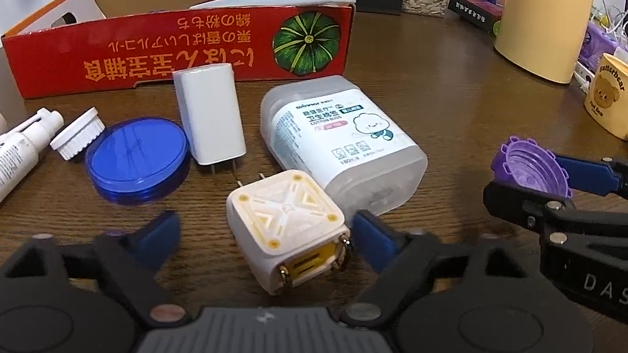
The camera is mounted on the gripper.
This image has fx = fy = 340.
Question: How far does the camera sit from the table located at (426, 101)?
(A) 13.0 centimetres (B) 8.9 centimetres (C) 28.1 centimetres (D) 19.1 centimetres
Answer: (C) 28.1 centimetres

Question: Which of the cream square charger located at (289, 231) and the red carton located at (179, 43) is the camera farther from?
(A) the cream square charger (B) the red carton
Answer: (B) the red carton

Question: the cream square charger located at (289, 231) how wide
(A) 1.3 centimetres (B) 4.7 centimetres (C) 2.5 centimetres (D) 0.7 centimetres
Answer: (B) 4.7 centimetres

